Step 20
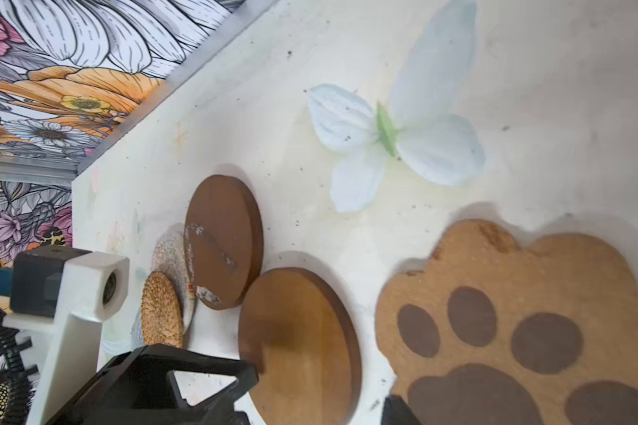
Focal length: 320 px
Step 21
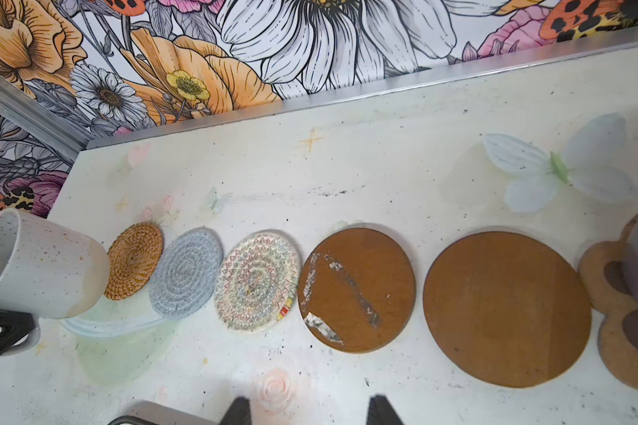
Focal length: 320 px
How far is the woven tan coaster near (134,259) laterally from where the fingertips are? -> Left by 0.234 m
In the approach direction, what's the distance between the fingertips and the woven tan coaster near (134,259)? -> 0.315 m
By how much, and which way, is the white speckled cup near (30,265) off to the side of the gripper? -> Left by 0.243 m
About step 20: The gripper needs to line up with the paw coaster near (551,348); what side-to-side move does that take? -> Right by 0.094 m
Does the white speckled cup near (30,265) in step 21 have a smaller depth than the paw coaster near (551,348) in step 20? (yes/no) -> No
